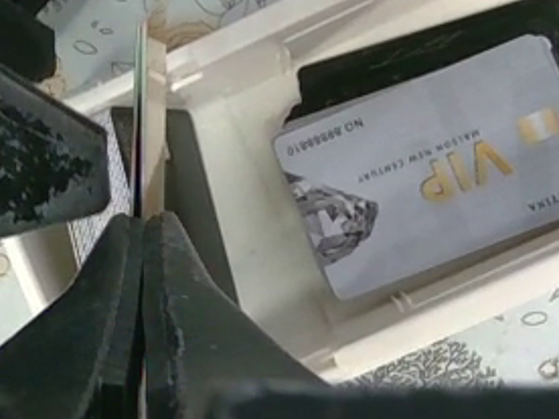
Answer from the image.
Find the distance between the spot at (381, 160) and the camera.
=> 27.5cm.
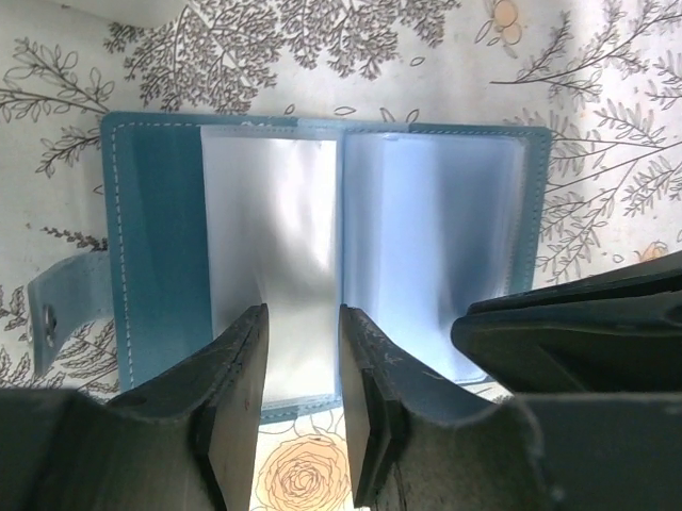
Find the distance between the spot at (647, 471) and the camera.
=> 3.1cm.
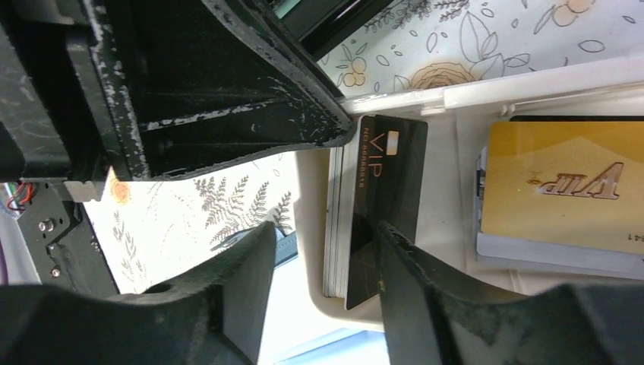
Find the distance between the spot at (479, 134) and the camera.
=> 16.9cm.
